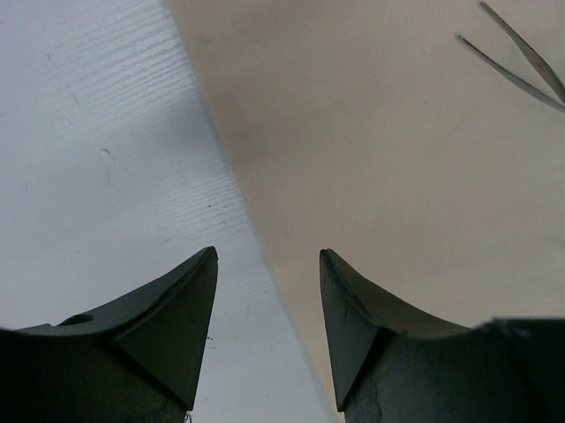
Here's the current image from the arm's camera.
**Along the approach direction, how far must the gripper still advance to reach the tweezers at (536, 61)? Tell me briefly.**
About 5.3 inches along the axis.

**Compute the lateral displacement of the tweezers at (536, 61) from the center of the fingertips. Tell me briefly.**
6.5 inches right to line up with the tweezers at (536, 61).

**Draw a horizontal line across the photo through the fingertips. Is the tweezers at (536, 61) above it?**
Yes.

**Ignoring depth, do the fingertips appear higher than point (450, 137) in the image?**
No.

